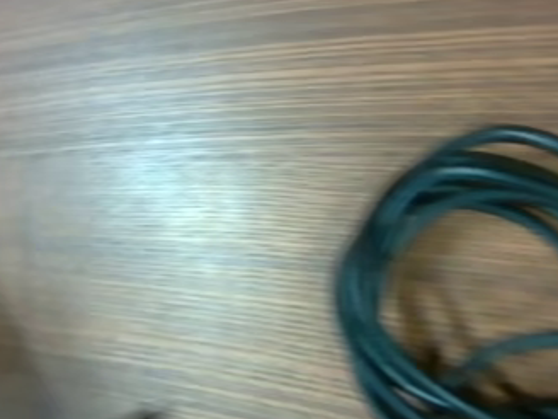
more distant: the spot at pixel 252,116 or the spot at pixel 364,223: the spot at pixel 252,116
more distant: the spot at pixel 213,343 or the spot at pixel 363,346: the spot at pixel 213,343
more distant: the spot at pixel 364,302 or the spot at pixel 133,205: the spot at pixel 133,205
